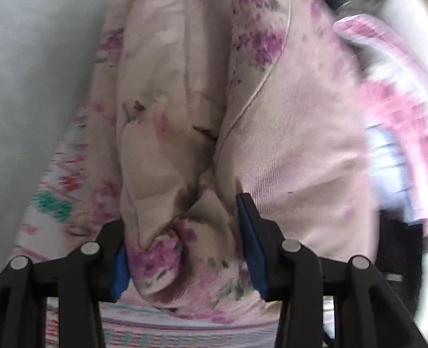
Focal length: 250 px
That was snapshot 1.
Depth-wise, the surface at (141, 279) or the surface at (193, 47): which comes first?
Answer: the surface at (141, 279)
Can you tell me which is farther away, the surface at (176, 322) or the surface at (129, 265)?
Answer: the surface at (176, 322)
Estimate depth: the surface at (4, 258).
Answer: 11.8 cm
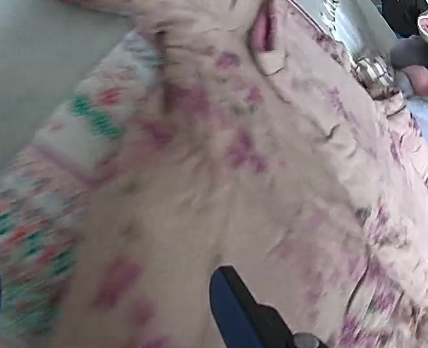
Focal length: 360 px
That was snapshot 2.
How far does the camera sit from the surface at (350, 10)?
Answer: 83.4 cm
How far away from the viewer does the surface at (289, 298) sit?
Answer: 24.7 cm
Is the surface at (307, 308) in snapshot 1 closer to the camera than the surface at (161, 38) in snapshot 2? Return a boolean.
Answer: true
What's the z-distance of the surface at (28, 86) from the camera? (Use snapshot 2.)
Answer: 18.2 cm
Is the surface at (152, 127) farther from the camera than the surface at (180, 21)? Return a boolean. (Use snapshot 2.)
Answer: false
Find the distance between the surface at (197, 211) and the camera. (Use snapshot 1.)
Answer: 11.2 cm
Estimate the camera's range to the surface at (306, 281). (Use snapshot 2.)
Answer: 25.9 cm
